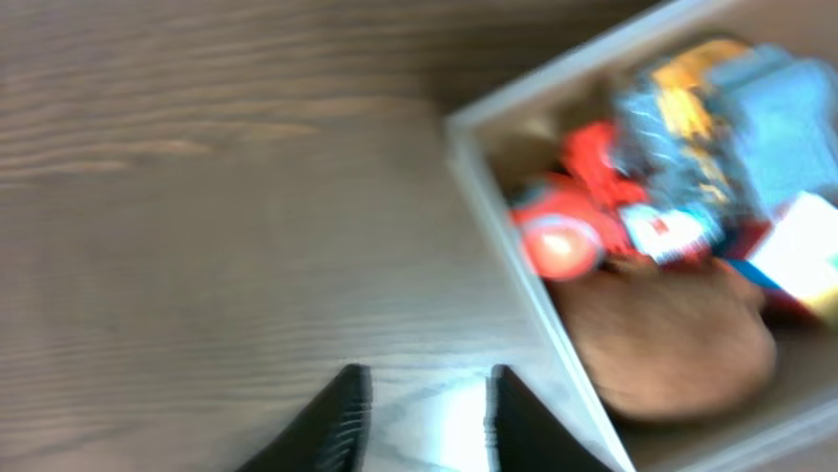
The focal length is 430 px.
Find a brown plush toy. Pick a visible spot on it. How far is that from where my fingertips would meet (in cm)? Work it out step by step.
Where the fingertips would meet: pixel (417, 387), depth ~ 9.5 cm
Brown plush toy: pixel (673, 341), depth ~ 21.2 cm
Forward = object depth - fingertip depth = 21.2 - 9.5 = 11.7 cm
Right of the fingertips ~ 12.7 cm
Down from the fingertips ~ 1.9 cm
Total distance = sqrt(forward**2 + right**2 + down**2) = sqrt(11.7**2 + 12.7**2 + 1.9**2) = 17.4 cm
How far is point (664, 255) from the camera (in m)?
0.218
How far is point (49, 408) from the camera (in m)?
0.303
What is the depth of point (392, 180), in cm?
29.1
